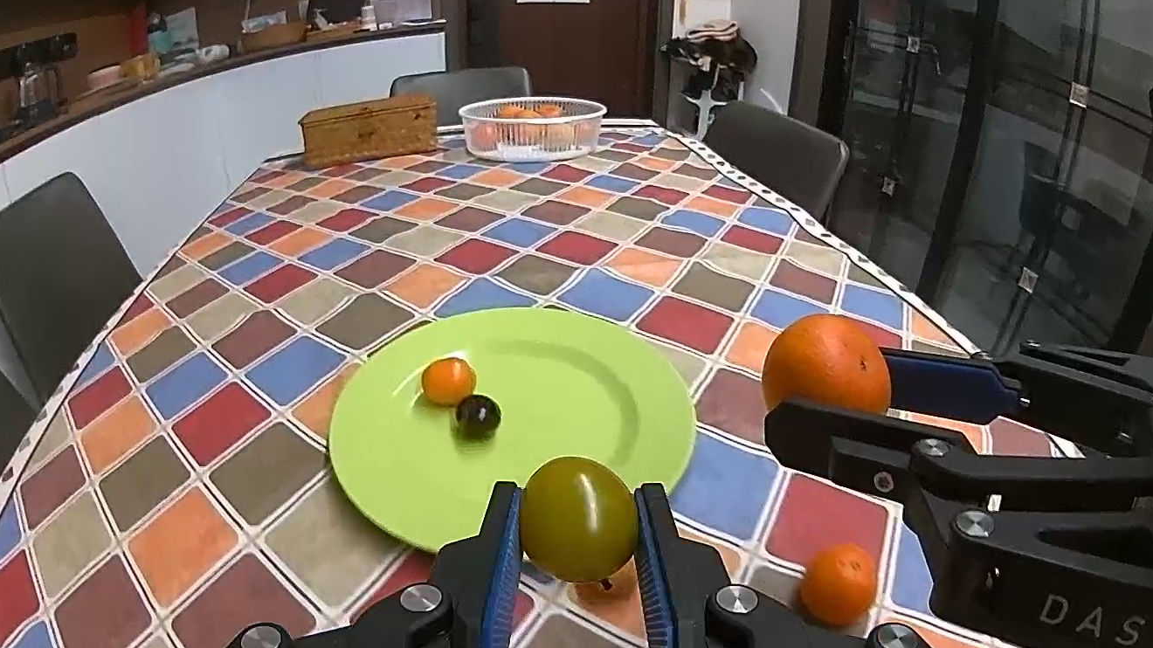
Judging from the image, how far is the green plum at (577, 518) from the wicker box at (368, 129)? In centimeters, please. About 95 centimeters, straight-line.
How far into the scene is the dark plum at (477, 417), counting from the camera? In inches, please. 12 inches, roughly.
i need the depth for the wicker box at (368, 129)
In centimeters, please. I'd estimate 85 centimeters.
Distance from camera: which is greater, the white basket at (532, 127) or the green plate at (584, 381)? The white basket is the farther one.
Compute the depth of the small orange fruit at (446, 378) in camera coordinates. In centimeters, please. I'd estimate 33 centimeters.
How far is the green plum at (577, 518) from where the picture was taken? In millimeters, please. 105 millimeters, roughly.
